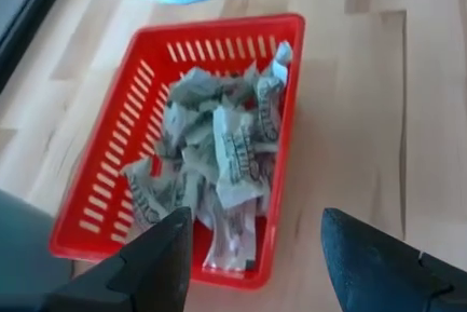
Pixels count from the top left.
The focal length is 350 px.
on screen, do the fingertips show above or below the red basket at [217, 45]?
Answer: below
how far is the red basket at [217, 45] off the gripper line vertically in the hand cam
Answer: up 4.9 centimetres
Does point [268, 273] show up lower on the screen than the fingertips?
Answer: yes
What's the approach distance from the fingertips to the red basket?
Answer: 14.2 centimetres
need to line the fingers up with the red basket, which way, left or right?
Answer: left
